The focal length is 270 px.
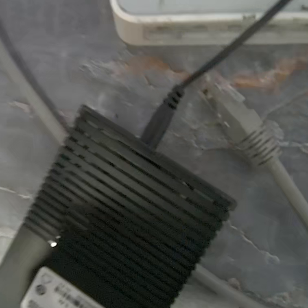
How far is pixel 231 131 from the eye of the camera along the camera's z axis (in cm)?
13.7

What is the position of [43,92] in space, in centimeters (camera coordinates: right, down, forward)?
(-5.7, -2.9, 13.6)

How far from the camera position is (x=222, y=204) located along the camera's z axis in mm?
108

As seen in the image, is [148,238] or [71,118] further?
[71,118]

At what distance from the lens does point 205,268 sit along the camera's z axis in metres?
0.14

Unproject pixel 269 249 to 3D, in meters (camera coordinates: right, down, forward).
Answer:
(0.053, 0.043, 0.137)

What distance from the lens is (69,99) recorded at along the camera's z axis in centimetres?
13.6

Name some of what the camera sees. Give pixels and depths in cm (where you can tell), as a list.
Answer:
- black barrel plug (160, 121)
- switch (122, 231): 10.8 cm
- grey network connector (244, 129): 13.5 cm

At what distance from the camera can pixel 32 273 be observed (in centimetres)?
10.8

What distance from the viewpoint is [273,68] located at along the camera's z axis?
142 mm

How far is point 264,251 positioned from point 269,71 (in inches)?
3.15

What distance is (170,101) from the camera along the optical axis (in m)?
0.13

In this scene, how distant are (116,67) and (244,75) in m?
0.06

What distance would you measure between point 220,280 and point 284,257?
31 mm

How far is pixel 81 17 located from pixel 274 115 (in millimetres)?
104

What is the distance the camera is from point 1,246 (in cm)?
13.1

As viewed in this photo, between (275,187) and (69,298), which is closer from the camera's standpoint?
(69,298)
